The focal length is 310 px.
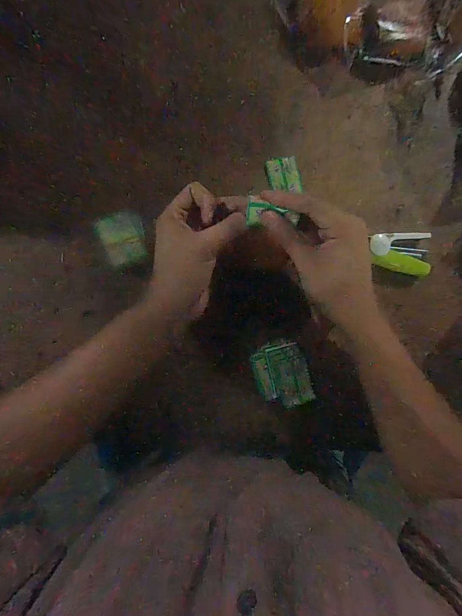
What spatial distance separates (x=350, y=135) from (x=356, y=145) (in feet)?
0.044

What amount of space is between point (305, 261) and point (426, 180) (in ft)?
0.727

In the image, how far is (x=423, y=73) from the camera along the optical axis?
0.377 metres

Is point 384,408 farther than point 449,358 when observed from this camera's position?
No

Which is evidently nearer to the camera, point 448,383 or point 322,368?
point 322,368

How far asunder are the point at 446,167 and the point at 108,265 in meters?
0.420

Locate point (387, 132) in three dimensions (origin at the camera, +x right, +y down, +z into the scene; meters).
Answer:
(0.192, -0.216, 0.383)

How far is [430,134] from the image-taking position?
0.387 metres

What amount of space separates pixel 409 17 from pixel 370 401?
1.458 feet

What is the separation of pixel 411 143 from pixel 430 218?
3.75 inches

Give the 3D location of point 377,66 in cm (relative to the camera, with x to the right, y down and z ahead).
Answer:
(17.5, -28.9, 37.2)

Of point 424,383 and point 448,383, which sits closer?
point 424,383

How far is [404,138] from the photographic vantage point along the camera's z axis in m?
0.385

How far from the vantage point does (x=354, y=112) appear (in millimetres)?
378

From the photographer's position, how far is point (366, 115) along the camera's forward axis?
1.244 feet

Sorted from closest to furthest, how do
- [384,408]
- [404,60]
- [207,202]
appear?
[207,202] → [384,408] → [404,60]

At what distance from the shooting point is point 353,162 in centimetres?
38.1

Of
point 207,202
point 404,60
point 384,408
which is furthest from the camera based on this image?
point 404,60

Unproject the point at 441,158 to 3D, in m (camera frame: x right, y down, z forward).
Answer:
(0.264, -0.187, 0.390)

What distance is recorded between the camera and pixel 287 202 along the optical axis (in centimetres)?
27.9

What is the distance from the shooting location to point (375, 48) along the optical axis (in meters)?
0.366

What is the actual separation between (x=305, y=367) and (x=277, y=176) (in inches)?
8.84

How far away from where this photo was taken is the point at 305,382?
35.6 centimetres
